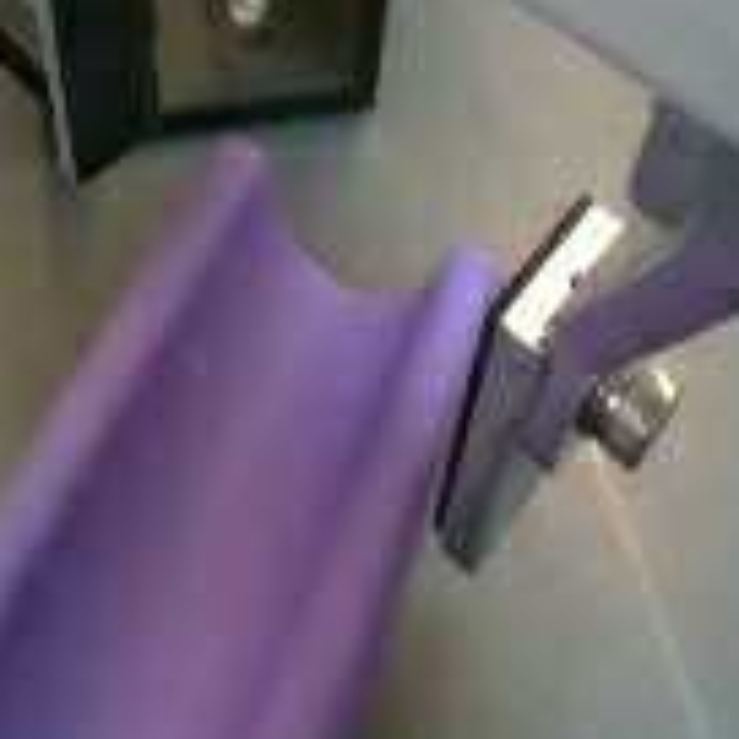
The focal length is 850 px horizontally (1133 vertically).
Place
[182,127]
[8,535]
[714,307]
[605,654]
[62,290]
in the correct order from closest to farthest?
[714,307] → [8,535] → [605,654] → [62,290] → [182,127]

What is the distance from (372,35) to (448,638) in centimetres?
12.1

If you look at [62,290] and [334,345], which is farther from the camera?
[62,290]

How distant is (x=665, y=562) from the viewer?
0.581 ft

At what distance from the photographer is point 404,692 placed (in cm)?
15.4

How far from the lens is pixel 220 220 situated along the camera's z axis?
0.159 m

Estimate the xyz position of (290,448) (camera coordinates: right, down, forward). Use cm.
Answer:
(-1.5, 1.1, 15.7)

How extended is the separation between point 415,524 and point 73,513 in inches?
2.11

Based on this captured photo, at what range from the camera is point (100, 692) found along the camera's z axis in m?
0.129

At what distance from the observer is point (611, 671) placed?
16.3 centimetres

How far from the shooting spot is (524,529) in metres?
0.176

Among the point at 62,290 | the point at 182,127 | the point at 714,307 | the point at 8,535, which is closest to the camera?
the point at 714,307

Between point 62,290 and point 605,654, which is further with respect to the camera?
point 62,290

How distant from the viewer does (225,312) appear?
0.521ft

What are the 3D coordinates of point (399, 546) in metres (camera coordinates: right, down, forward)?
(0.004, 0.020, 0.130)

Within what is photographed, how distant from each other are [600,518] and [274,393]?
2.75 inches

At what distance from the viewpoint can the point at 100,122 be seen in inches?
6.07

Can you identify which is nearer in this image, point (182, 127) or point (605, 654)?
point (605, 654)

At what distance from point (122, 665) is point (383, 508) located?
0.047 meters

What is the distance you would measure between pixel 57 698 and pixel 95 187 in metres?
0.115

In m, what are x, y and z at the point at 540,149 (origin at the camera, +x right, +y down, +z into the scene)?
(0.044, -0.043, 0.237)

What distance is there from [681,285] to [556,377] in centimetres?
2.0

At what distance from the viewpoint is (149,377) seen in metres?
0.142
